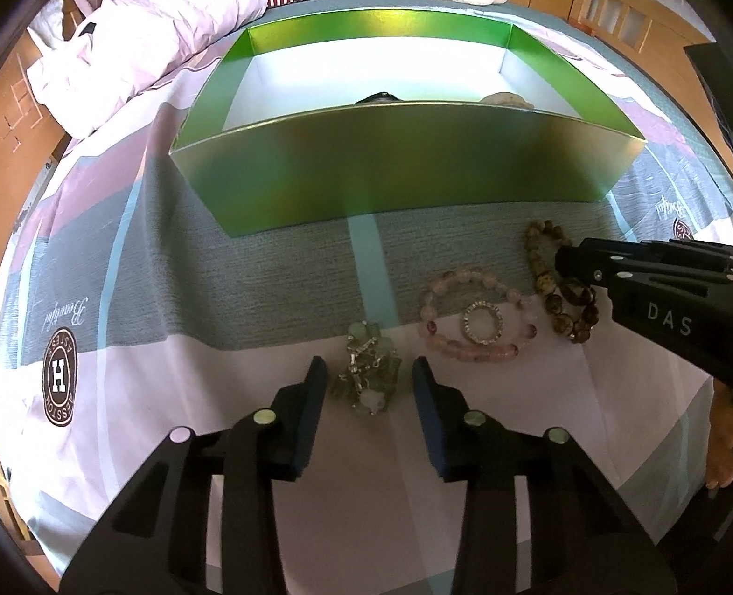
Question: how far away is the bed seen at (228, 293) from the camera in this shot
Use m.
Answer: It's roughly 0.142 metres from the lens.

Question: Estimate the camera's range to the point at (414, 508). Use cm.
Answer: I'd estimate 10.2 centimetres.

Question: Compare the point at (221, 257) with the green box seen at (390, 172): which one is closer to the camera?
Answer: I'd say the green box seen at (390, 172).

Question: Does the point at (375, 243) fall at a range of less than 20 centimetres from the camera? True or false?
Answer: true

